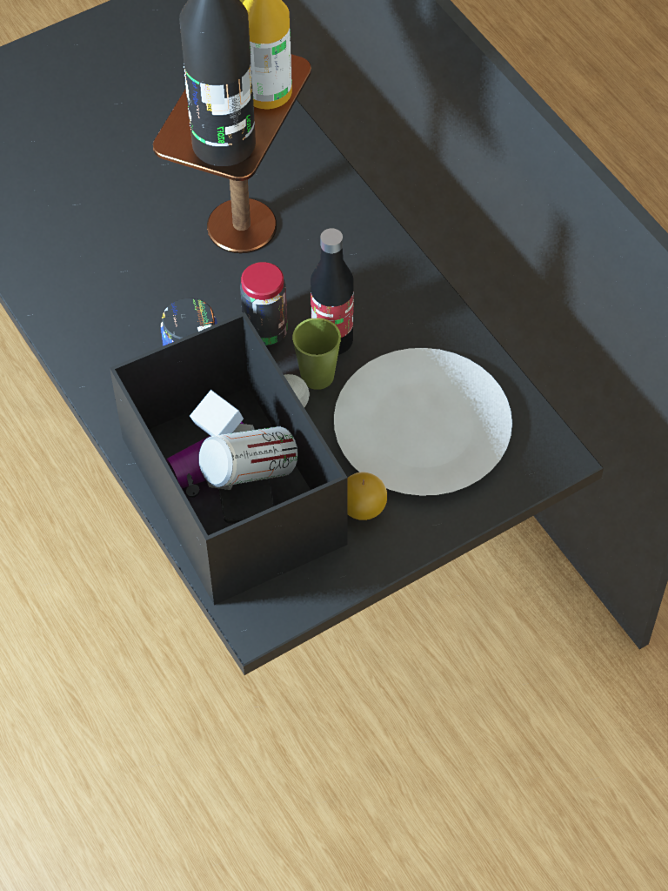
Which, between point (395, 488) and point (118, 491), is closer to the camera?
point (395, 488)

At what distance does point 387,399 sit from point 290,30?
98.6 centimetres

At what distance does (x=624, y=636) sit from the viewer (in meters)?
3.22

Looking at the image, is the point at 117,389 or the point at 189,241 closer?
the point at 117,389

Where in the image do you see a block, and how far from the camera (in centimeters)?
(216, 415), 243.1 centimeters

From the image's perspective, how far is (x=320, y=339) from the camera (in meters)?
2.62

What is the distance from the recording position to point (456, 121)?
9.460ft

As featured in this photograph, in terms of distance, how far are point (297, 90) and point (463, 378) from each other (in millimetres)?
469

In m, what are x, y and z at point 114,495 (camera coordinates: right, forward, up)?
(-0.404, 3.385, -0.092)

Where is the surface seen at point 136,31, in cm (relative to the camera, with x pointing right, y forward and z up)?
(-32.5, 303.2, 68.2)

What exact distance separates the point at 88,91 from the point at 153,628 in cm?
93.5

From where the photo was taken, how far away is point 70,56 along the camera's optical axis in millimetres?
3002

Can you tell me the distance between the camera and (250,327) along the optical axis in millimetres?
2484

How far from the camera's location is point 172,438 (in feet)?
8.49

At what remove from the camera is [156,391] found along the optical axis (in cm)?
253.2

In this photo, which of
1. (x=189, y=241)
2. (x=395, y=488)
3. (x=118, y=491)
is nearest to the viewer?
(x=395, y=488)

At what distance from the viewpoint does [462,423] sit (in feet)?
8.52

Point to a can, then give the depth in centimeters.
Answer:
(248,456), 237.3 centimeters

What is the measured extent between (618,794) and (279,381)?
3.452 ft
